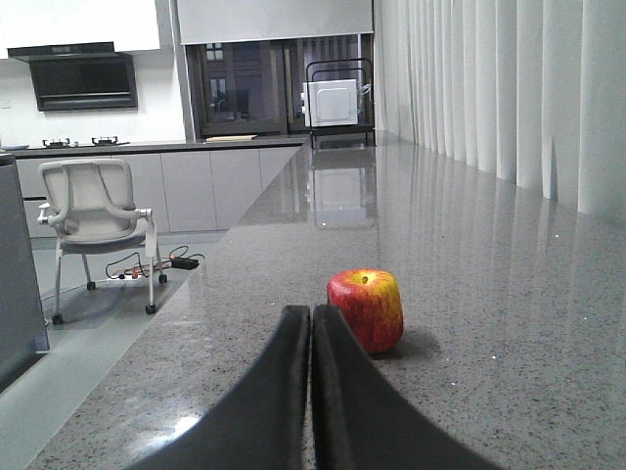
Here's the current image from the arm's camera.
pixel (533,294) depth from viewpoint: 54 centimeters
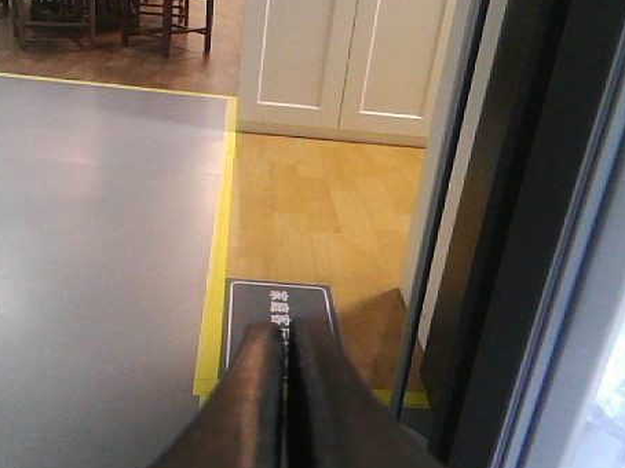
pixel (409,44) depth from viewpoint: 315 centimeters
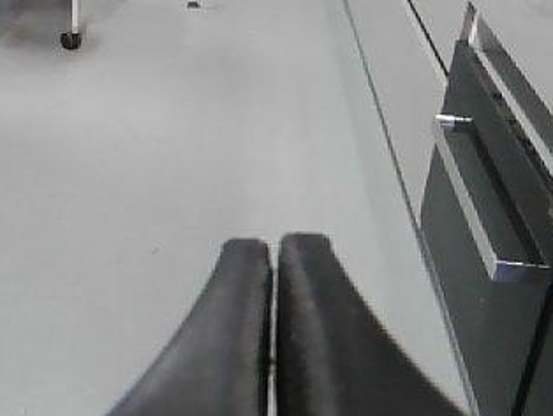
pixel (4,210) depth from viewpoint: 180 centimeters
